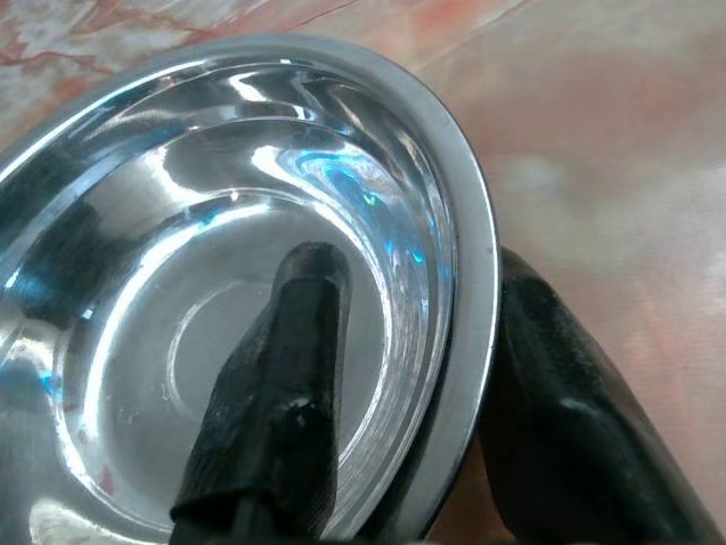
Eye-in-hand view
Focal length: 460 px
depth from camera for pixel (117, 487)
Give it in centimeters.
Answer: 12.8 centimeters.
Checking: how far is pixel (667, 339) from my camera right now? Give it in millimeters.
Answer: 100 millimeters.
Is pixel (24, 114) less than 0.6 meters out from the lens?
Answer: Yep.
